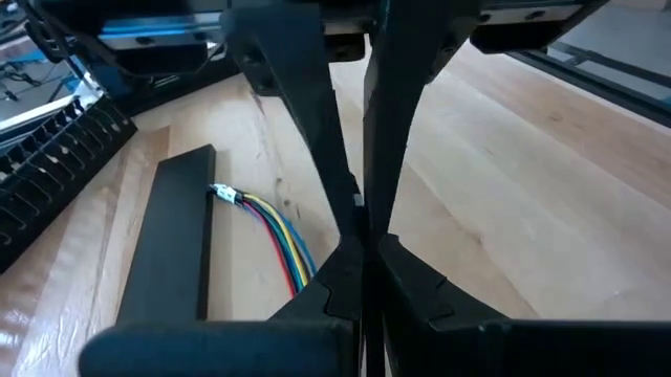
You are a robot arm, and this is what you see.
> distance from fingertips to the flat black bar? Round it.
0.16 metres
